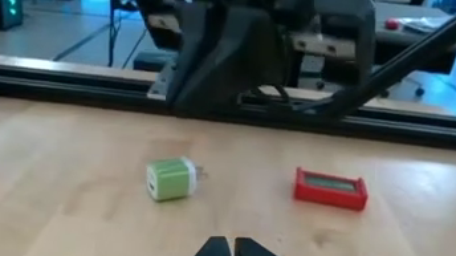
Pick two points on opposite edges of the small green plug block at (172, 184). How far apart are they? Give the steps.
True size ≈ 3.3 cm
Edge pixels: (169, 159), (174, 199)
Size in pixels = √((174 − 169)² + (199 − 159)²) = 40 px
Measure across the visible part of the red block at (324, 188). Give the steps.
True size ≈ 6.3 cm
Edge pixels: (295, 183), (368, 196)
Size in pixels = √((368 − 295)² + (196 − 183)²) = 74 px
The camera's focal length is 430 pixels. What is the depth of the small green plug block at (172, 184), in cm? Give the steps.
Depth = focal length × true size ÷ size in pixels = 430 × 3.3 ÷ 40 = 35.5 cm
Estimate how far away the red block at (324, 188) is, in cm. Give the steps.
Depth = focal length × true size ÷ size in pixels = 430 × 6.3 ÷ 74 = 36.6 cm
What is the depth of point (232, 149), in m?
0.467
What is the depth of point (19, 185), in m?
0.371
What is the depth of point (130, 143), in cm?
45.7
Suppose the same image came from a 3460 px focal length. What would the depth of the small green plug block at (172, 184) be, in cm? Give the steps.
Depth = focal length × true size ÷ size in pixels = 3460 × 3.3 ÷ 40 = 285.4 cm
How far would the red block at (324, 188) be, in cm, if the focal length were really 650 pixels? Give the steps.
Depth = focal length × true size ÷ size in pixels = 650 × 6.3 ÷ 74 = 55.3 cm
